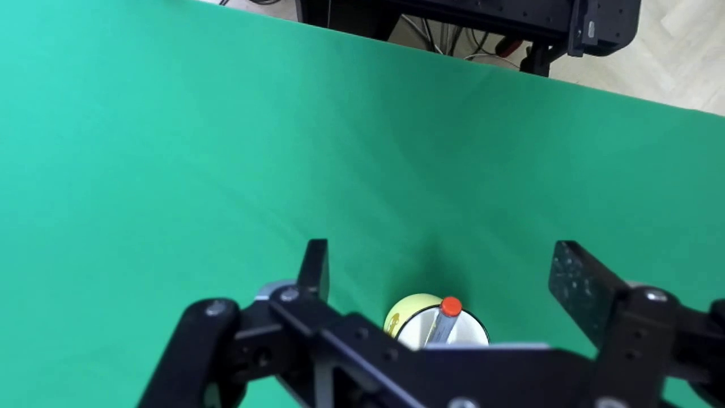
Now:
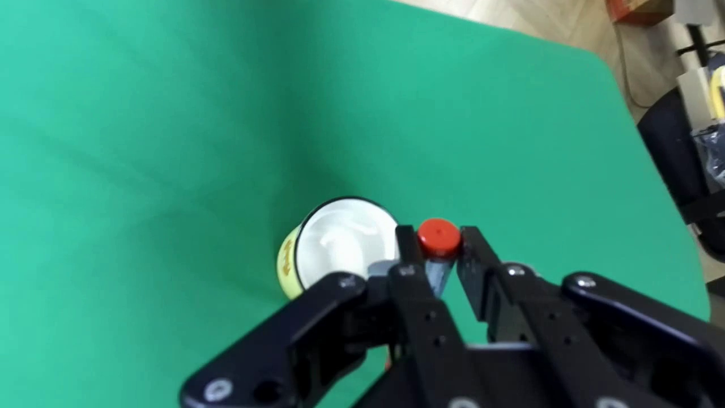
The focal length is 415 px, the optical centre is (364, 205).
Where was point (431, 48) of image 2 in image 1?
[589, 137]
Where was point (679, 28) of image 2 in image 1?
out of view
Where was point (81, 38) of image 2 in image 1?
[287, 132]
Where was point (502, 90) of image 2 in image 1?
[661, 186]
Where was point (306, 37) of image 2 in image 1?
[462, 128]
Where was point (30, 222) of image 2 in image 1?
[241, 269]
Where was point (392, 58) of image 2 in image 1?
[543, 149]
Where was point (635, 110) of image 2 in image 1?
out of view
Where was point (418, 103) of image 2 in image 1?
[558, 196]
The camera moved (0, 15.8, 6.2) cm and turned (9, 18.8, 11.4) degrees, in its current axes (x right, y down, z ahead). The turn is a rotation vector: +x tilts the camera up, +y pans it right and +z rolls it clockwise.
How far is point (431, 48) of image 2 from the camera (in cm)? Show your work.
In image 1: (589, 137)
Lens distortion: small
Corrected for the turn = (589, 137) rotated by (-9, -18.8, -11.4) degrees = (424, 181)
Disparity in y = 181 - 48 = 133 px
Pixels from centre = 181 - 205 = -24 px
Depth = (focal length × move down - pixels from centre × move ahead) / disparity = (415 × 15.8 - (-24) × 6.2) / 133 = (6557 - (-148.8)) / 133 = 6705.8 / 133 = 50.4 cm
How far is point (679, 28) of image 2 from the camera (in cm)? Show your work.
In image 1: out of view, so can't triangulate
Depth by eye ≈ 246.5 cm
